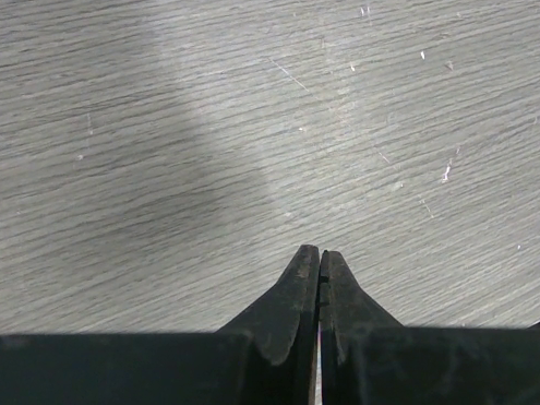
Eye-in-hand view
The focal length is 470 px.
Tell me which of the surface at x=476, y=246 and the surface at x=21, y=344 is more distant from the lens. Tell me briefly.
My answer is the surface at x=476, y=246.
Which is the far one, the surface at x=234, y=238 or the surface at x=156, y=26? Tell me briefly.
It would be the surface at x=234, y=238.
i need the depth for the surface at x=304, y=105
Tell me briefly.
Roughly 18.8 cm from the viewpoint.
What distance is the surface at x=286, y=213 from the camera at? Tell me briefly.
19.9 cm, roughly.
